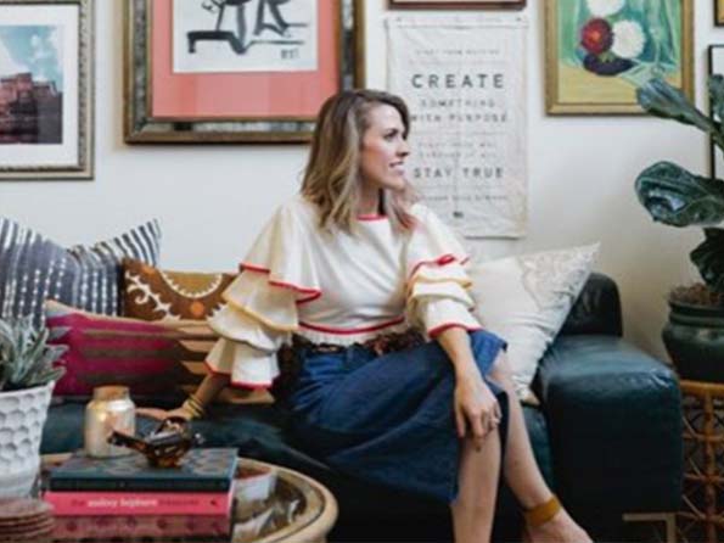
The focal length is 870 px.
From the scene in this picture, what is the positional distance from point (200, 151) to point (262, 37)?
0.39 m

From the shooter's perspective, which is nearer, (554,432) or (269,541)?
(269,541)

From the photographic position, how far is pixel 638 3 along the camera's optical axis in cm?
261

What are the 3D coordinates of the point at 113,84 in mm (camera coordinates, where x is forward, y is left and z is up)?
(2645, 752, 566)

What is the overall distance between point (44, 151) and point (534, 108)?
4.86 ft

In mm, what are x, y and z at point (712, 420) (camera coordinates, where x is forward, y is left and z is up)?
(2135, -856, -364)

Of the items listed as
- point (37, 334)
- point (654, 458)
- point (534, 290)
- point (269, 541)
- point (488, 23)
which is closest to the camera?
point (269, 541)

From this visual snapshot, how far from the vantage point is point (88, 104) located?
2.62 metres

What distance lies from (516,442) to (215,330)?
66 centimetres

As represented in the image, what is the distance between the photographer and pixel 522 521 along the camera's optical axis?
1845mm

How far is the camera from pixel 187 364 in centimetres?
204

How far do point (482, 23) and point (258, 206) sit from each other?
87cm

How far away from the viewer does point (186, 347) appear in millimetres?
2050

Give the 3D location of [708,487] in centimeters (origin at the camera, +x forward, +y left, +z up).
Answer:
(215, -85, -53)

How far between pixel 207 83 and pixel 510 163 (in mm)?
940

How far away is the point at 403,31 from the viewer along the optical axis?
2.62 metres

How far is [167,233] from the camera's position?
2.65 m

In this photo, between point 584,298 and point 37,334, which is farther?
point 584,298

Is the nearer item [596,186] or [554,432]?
[554,432]

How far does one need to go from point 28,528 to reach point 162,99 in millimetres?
1755

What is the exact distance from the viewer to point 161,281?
7.40 feet

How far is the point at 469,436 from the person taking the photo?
160cm

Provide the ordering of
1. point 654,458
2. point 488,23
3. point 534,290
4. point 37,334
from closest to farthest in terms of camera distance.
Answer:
point 37,334 → point 654,458 → point 534,290 → point 488,23
